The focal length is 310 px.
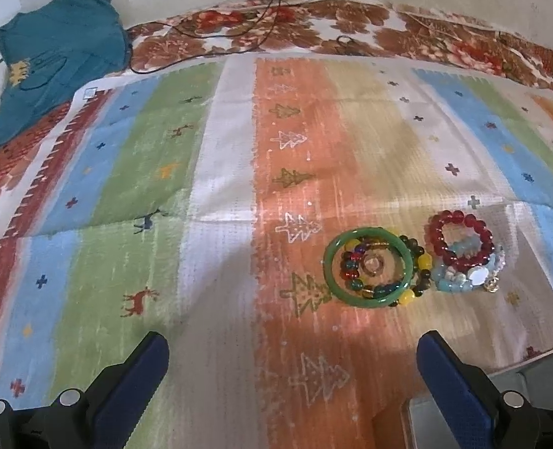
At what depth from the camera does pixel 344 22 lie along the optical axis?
2.099 feet

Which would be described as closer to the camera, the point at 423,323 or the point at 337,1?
the point at 423,323

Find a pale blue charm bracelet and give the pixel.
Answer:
[462, 280]

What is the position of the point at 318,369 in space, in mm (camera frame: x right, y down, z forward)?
(28, 98, 189)

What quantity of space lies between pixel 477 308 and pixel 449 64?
2.040 feet

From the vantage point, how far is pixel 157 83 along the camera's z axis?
0.501m

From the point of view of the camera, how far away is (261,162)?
0.330 metres

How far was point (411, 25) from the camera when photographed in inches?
24.70

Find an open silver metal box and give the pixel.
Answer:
(452, 448)

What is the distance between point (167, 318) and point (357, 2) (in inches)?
34.57

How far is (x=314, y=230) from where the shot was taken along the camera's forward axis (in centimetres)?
27.1

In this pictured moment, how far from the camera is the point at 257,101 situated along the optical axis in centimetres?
41.5

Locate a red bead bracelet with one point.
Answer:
(459, 238)

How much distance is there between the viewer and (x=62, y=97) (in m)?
0.517

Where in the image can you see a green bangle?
(369, 267)

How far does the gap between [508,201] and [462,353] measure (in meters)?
0.192

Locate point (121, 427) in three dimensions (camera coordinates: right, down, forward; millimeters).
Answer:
(-46, 56, 65)

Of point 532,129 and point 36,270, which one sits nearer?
point 36,270

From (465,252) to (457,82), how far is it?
1.490 ft

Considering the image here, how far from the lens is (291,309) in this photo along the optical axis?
0.222m

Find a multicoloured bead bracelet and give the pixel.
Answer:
(417, 270)

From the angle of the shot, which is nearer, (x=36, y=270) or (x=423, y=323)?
(x=423, y=323)
